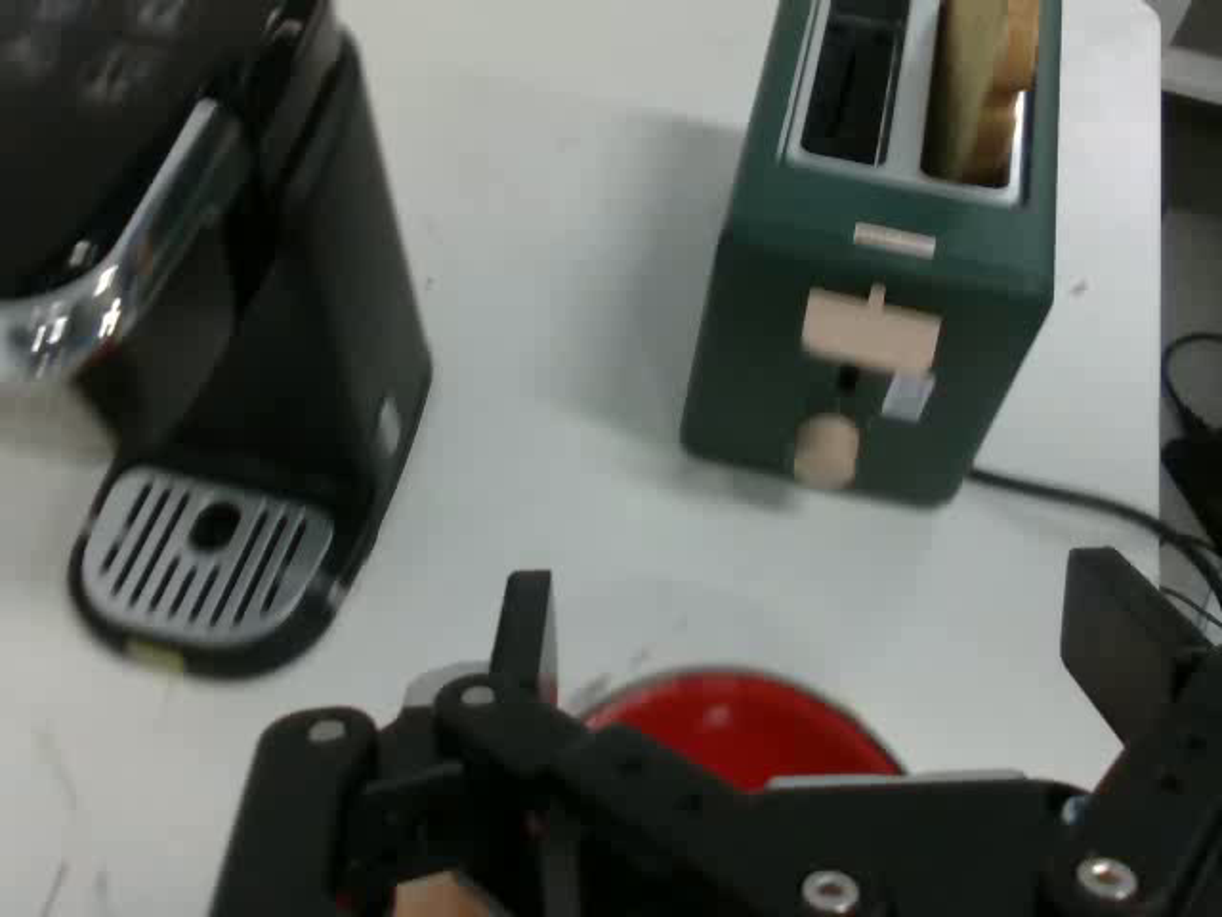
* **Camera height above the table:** 47 centimetres
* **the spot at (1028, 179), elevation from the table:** 16 centimetres
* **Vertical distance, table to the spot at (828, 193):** 16 centimetres
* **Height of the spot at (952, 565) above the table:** 0 centimetres
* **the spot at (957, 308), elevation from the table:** 14 centimetres
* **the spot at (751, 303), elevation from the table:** 12 centimetres
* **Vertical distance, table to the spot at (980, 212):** 16 centimetres
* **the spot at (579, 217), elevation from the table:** 0 centimetres
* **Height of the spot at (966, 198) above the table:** 16 centimetres
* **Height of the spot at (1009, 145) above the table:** 16 centimetres
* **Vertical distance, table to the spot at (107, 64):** 24 centimetres
